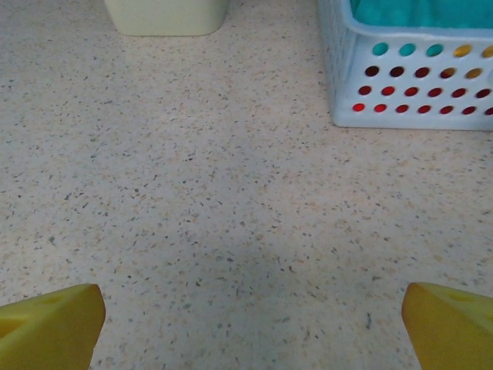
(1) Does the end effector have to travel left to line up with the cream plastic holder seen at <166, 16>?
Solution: yes
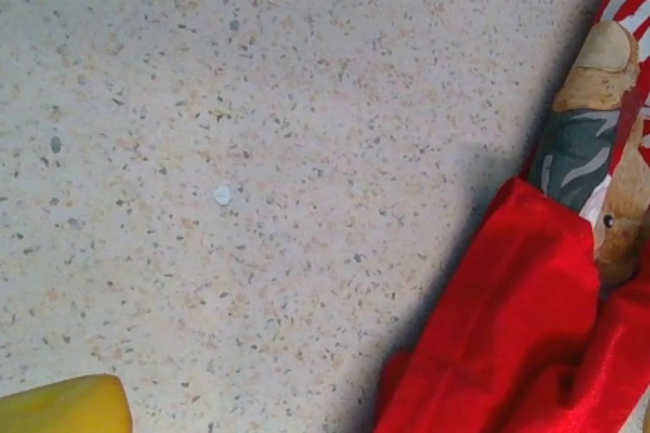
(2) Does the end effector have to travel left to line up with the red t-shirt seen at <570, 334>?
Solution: no
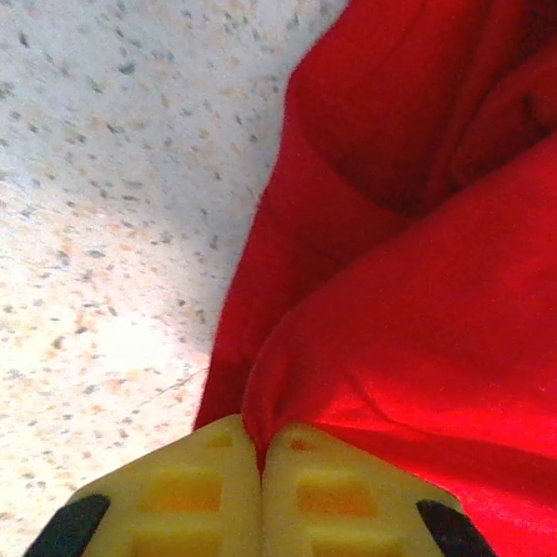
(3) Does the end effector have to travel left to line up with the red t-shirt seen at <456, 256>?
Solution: no
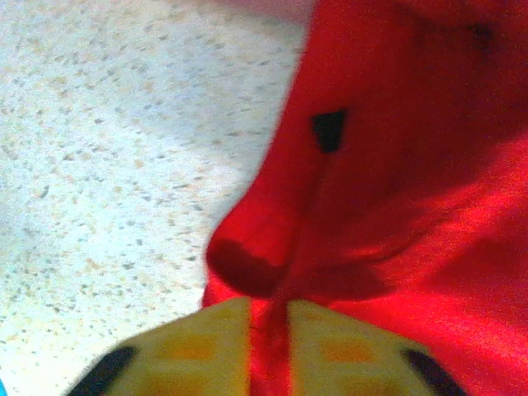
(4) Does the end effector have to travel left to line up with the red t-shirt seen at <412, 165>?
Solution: no
